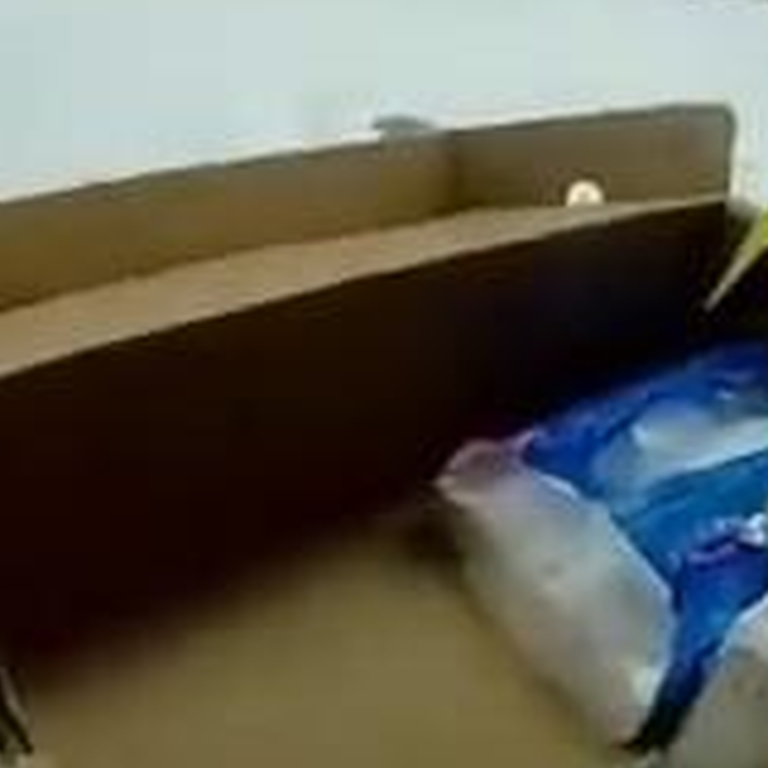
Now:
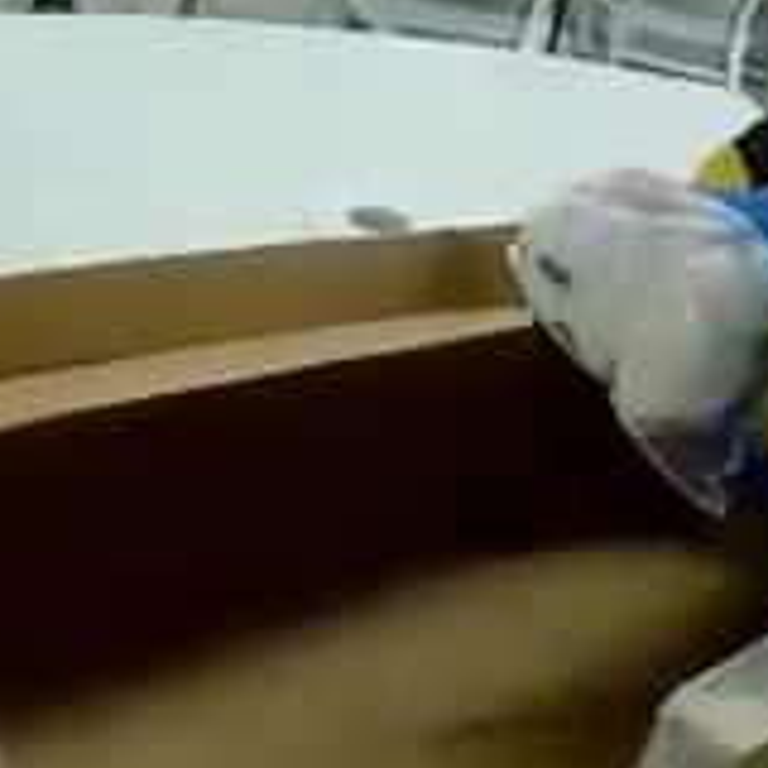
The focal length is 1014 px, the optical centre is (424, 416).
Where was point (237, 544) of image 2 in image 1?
[267, 472]
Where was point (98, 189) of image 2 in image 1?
[108, 104]
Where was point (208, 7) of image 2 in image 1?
out of view
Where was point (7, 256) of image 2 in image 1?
[15, 178]
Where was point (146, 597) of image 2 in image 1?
[172, 533]
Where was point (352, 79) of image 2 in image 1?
out of view
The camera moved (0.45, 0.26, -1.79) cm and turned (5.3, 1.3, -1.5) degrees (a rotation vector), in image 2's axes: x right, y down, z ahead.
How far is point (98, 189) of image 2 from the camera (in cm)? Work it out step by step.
In image 1: (108, 104)
Lens distortion: too large to triangulate
Estimated depth ≈ 58.3 cm
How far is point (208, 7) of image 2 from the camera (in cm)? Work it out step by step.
In image 1: out of view, so can't triangulate
Estimated depth ≈ 279.0 cm
